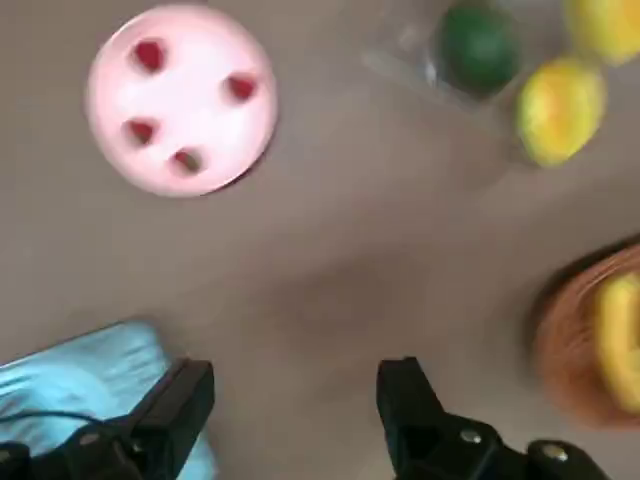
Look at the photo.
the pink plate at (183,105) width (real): 20.3 cm
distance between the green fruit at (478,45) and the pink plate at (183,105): 32.5 cm
